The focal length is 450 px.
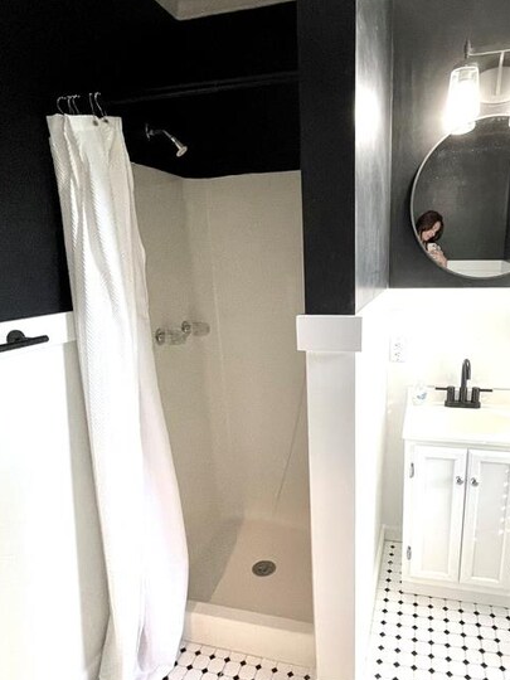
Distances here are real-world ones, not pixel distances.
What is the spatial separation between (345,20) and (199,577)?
2.17m

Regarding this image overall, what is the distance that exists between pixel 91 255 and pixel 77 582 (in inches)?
42.7

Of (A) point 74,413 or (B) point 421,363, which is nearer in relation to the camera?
(A) point 74,413

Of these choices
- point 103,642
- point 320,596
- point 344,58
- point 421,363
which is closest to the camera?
point 344,58

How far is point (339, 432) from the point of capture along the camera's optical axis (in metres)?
1.25

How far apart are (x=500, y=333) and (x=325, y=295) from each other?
1.15 meters

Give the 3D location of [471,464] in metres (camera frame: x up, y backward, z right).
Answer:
(-0.50, -1.65, 0.87)

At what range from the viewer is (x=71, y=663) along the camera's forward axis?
4.99 ft

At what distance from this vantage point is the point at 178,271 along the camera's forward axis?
2.26m

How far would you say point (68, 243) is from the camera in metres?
1.47

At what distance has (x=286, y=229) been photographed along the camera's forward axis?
2198mm

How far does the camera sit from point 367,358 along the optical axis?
1376mm

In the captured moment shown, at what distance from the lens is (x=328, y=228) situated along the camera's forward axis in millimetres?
1171

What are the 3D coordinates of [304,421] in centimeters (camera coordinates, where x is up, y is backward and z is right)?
(-44, -232, 27)

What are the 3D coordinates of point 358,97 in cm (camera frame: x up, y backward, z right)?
(59, -115, 26)

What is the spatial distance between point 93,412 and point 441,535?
146 cm

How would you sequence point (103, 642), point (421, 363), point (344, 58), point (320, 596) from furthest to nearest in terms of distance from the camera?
point (421, 363)
point (103, 642)
point (320, 596)
point (344, 58)

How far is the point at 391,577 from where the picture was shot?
6.55 feet

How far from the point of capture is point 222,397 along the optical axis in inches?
98.8

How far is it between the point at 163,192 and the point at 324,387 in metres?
1.35

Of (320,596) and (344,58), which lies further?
(320,596)

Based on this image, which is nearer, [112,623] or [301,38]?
[301,38]

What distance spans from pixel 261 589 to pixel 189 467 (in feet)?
2.27
